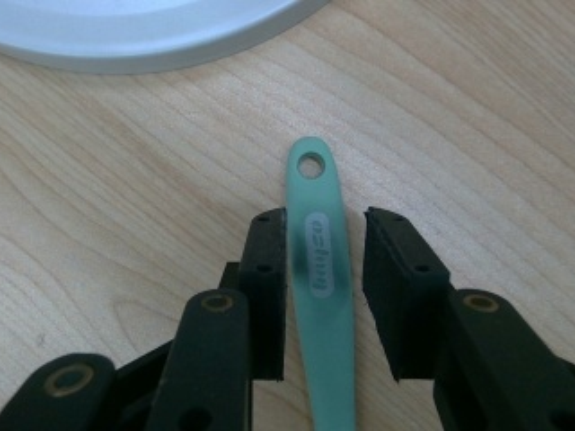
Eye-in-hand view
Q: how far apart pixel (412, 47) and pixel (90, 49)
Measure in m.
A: 0.096
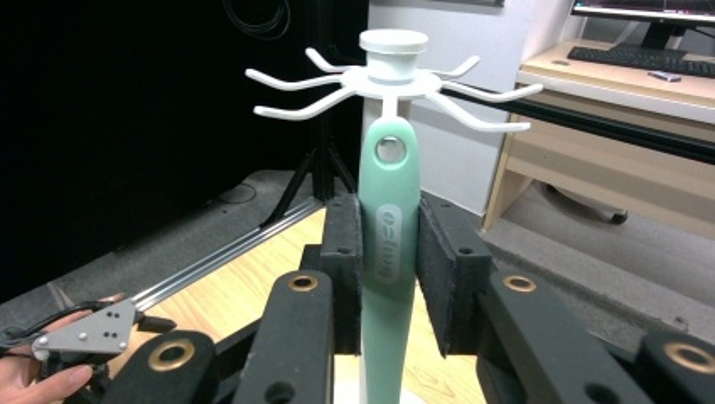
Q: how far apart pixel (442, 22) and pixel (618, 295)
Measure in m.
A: 1.242
